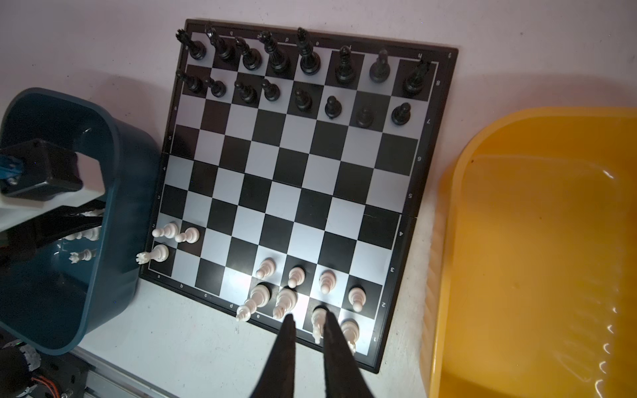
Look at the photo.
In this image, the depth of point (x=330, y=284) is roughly 204 mm.
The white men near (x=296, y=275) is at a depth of 214 mm.
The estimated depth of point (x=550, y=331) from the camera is 191 mm.
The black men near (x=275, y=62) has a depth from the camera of 216 mm.
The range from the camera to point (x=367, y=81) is 209 mm.
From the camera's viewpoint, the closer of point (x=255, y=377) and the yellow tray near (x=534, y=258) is the yellow tray near (x=534, y=258).
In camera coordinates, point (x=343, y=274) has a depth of 214 mm.
